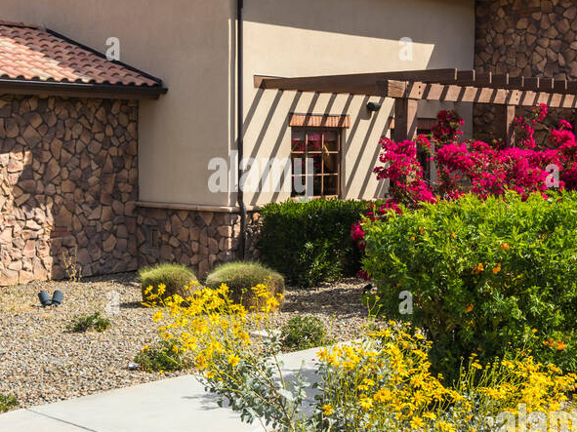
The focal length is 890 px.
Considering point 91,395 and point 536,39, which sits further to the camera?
point 536,39

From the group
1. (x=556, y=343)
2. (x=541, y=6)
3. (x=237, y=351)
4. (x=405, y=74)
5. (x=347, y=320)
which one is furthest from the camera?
(x=541, y=6)

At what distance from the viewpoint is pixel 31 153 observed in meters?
12.8

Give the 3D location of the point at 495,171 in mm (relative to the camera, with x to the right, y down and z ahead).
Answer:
(2460, -534, 10650)

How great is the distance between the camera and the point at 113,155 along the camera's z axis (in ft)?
45.5

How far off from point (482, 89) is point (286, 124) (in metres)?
2.91

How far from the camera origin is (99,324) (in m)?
9.46

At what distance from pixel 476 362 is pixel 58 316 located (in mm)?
5552

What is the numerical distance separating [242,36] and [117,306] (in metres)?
4.29

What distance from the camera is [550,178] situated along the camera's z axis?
10843 mm

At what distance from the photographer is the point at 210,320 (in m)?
4.24

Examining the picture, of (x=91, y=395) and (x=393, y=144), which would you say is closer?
(x=91, y=395)

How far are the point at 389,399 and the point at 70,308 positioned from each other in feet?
25.1

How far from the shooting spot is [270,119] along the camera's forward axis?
13.2m

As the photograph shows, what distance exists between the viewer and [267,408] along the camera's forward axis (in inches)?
154

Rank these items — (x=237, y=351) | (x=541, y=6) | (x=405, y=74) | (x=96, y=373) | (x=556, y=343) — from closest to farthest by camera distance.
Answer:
(x=237, y=351), (x=556, y=343), (x=96, y=373), (x=405, y=74), (x=541, y=6)

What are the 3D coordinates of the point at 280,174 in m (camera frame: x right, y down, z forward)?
(-0.12, -0.63, 13.43)

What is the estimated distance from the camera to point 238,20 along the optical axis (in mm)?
12574

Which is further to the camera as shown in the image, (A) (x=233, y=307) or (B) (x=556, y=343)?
(B) (x=556, y=343)

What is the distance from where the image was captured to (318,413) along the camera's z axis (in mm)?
4074

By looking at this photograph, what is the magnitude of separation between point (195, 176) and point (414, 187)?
3.90 m

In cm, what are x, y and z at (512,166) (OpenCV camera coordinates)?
(262, -58, 1051)

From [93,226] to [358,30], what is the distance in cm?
534
